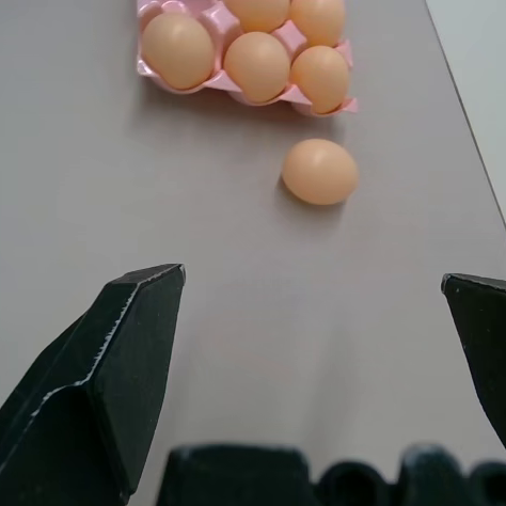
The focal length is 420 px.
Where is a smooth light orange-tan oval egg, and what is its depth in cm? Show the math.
Location: (256, 63)
Endpoints: (238, 38), (281, 92)
Size in pixels = √((281 - 238)² + (92 - 38)²) = 69 px
Real size ≈ 3.9 cm
Depth = focal length · real size / size in pixels = 420 · 3.9 / 69 = 23.7 cm
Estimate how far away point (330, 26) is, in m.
0.27
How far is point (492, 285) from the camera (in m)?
0.08
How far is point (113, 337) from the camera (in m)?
0.06
